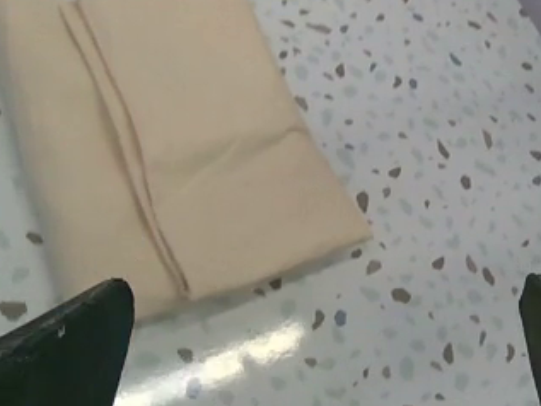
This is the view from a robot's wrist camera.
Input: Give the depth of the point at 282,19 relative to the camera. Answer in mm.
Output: 746
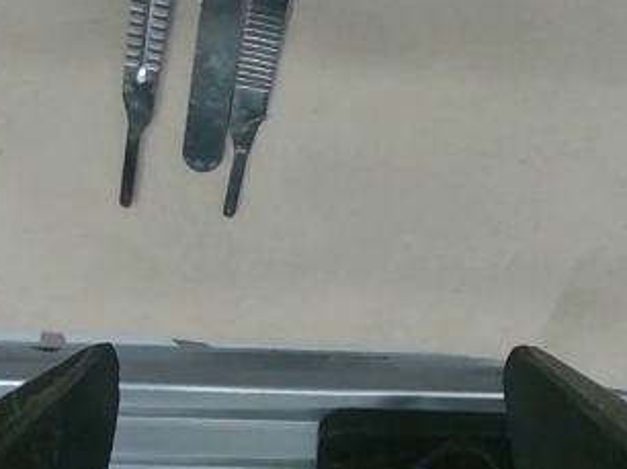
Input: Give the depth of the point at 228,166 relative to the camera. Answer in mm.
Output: 229
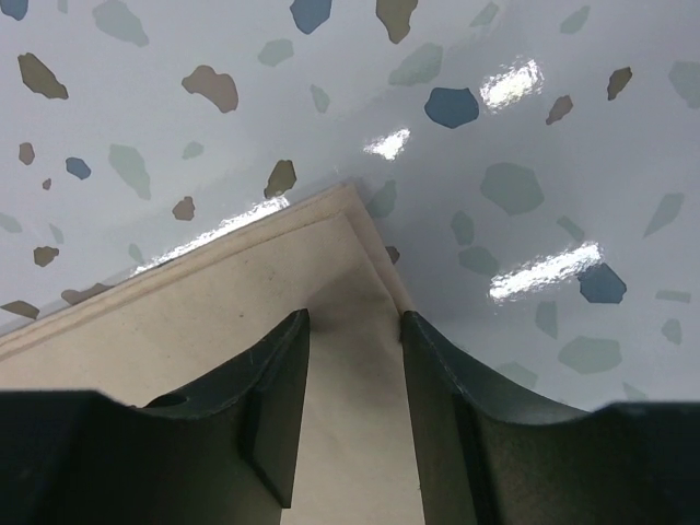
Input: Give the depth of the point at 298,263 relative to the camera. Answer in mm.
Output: 147
